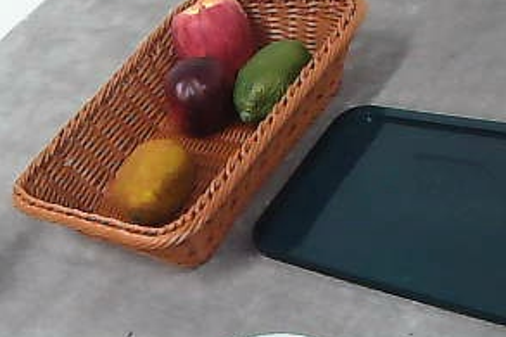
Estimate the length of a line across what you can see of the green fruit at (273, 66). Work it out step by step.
Actual size ≈ 7.2 cm
Edge pixels: (239, 111), (295, 40)
Size in pixels = √((295 − 239)² + (111 − 40)²) = 90 px
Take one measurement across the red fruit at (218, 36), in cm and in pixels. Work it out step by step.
Actual size ≈ 6.4 cm
Edge pixels: (186, 58), (247, 17)
Size in pixels = √((247 − 186)² + (58 − 17)²) = 73 px
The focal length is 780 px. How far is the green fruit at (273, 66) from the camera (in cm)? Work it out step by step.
Distance from the camera = focal length × actual size ÷ size in pixels = 780 × 7.2 ÷ 90 = 62.4 cm
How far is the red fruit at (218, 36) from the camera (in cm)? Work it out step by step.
Distance from the camera = focal length × actual size ÷ size in pixels = 780 × 6.4 ÷ 73 = 68.4 cm
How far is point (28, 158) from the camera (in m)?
0.769
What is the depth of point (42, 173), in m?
0.641
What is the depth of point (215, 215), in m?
0.555
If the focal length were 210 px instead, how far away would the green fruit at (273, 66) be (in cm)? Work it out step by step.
Distance from the camera = focal length × actual size ÷ size in pixels = 210 × 7.2 ÷ 90 = 16.8 cm
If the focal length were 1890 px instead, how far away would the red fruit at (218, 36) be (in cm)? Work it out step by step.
Distance from the camera = focal length × actual size ÷ size in pixels = 1890 × 6.4 ÷ 73 = 165.7 cm
